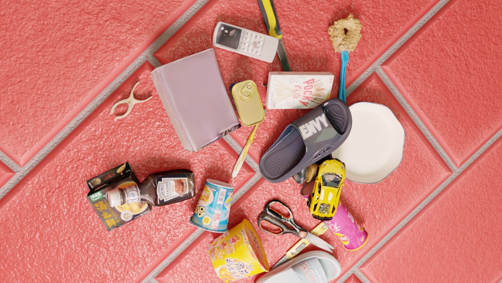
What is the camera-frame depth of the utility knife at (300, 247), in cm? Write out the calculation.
Opposite edges: (273, 268), (326, 224)
Real size across the line of sight: about 18.7 cm
Size in the image = sqrt((326 - 273)^2 + (268 - 224)^2) = 69 px
Focal length: about 360 px
Depth = focal length * real size / size in the image = 360 * 18.7 / 69 = 97.6 cm
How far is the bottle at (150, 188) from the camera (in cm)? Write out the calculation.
Opposite edges: (106, 198), (194, 182)
Real size across the line of sight: about 20.7 cm
Size in the image = sqrt((194 - 106)^2 + (198 - 182)^2) = 89 px
Depth = focal length * real size / size in the image = 360 * 20.7 / 89 = 83.7 cm
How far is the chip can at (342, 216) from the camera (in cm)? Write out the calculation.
Opposite edges: (308, 182), (362, 246)
Real size across the line of sight: about 22.0 cm
Size in the image = sqrt((362 - 308)^2 + (246 - 182)^2) = 84 px
Depth = focal length * real size / size in the image = 360 * 22.0 / 84 = 94.3 cm
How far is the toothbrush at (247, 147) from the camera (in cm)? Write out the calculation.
Opposite edges: (258, 123), (232, 177)
Real size across the line of sight: about 14.8 cm
Size in the image = sqrt((258 - 232)^2 + (177 - 123)^2) = 60 px
Depth = focal length * real size / size in the image = 360 * 14.8 / 60 = 88.8 cm
